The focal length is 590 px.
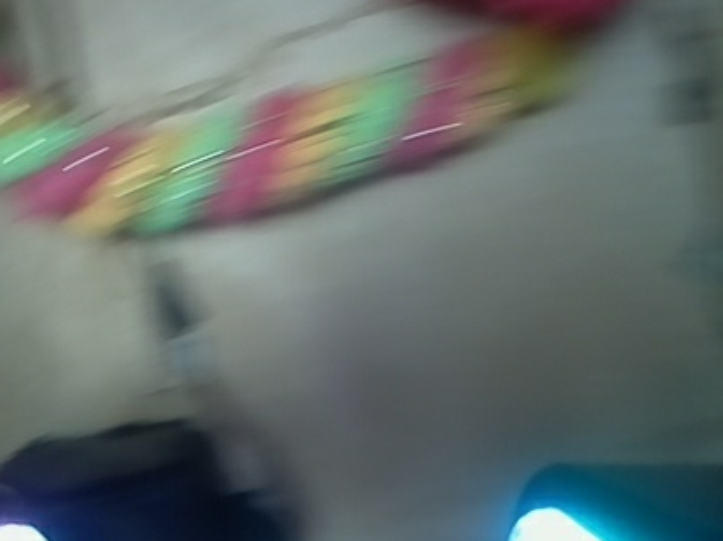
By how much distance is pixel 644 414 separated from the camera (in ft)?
0.382

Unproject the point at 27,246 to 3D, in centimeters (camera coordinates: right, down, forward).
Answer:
(-6.8, -0.6, 11.3)

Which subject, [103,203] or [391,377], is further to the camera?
[391,377]

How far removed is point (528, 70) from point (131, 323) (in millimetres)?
85

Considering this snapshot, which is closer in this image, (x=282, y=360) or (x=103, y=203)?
(x=103, y=203)

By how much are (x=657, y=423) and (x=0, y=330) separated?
13.4 centimetres

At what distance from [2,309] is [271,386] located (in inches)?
2.38

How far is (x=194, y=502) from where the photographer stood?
0.105 metres

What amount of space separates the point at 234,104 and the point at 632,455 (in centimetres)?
10.0

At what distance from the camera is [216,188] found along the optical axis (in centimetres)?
9.8

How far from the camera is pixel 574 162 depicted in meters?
0.110

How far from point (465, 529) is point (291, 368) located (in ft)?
0.159

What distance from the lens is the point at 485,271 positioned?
114 millimetres

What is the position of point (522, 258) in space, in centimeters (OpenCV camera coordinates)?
(2.9, -0.2, 11.3)

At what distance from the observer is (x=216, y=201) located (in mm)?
99

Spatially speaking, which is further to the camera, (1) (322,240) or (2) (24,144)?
(1) (322,240)

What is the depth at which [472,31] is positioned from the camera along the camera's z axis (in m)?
0.107

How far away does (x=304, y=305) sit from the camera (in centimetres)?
11.5

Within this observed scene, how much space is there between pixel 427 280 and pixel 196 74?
0.058 meters

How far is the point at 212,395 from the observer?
0.118 meters

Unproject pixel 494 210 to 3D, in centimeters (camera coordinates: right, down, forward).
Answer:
(2.4, -1.1, 11.2)
